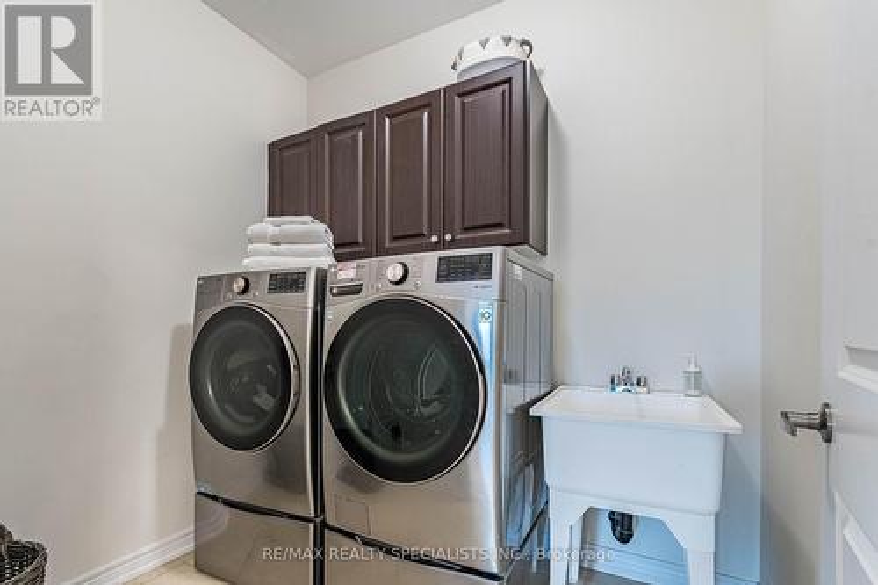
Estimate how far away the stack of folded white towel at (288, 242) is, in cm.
188.0
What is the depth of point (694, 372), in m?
1.688
